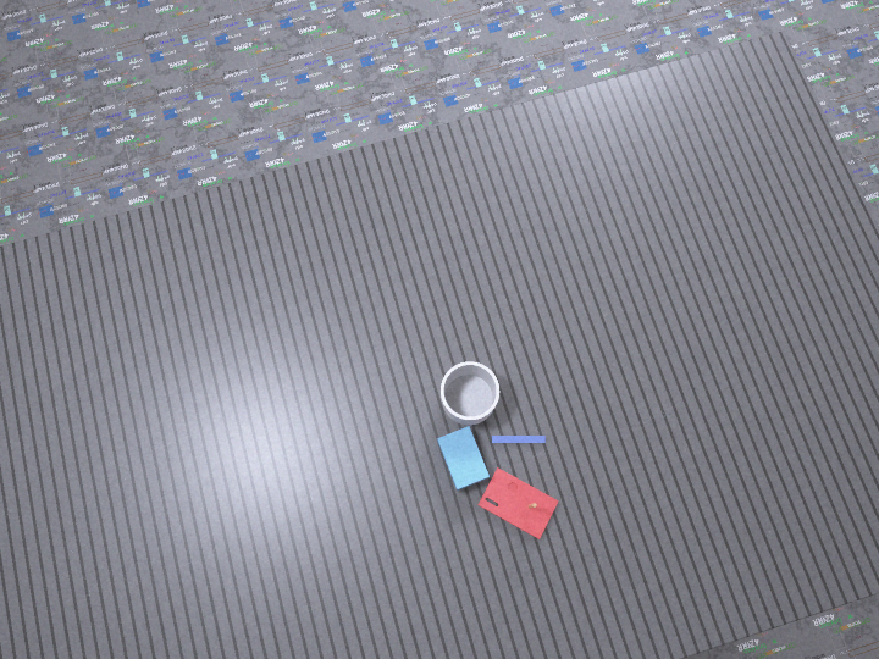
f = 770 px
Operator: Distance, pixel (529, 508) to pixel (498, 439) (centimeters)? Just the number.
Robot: 11.2
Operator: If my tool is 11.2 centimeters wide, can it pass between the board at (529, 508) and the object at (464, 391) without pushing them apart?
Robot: no
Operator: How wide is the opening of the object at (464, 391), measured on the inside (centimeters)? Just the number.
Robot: 7.8
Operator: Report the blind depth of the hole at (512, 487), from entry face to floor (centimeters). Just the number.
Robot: 0.4
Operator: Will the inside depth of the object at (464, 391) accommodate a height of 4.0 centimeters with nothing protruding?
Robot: yes
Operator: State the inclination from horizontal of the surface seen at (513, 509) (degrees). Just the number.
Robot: 0
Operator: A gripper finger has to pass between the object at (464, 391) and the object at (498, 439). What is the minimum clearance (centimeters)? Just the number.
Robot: 2.6
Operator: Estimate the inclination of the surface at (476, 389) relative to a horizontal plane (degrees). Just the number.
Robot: 0
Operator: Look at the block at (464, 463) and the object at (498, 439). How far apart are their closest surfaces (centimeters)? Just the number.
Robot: 2.5
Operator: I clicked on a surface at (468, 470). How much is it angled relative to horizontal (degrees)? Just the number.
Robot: 0
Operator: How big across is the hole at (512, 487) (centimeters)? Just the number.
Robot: 1.5
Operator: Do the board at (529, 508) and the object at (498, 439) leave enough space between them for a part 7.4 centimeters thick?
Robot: no
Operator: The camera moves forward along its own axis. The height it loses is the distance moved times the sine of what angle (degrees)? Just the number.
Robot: 75
